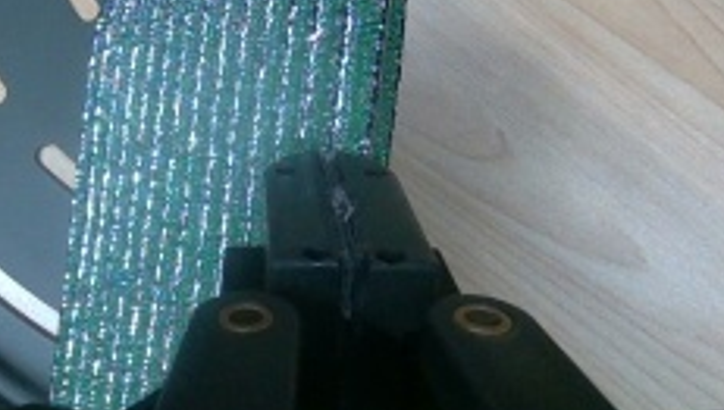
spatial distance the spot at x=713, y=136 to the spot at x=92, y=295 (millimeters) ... 183
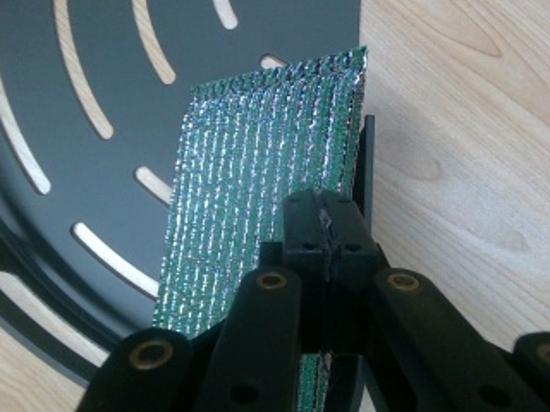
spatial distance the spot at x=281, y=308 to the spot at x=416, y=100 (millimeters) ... 145
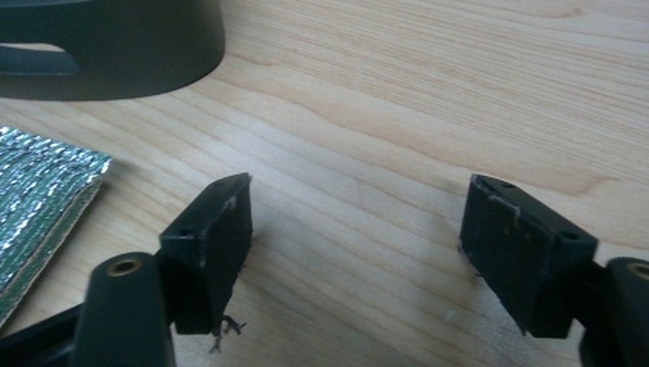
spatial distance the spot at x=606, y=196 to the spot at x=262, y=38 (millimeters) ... 149
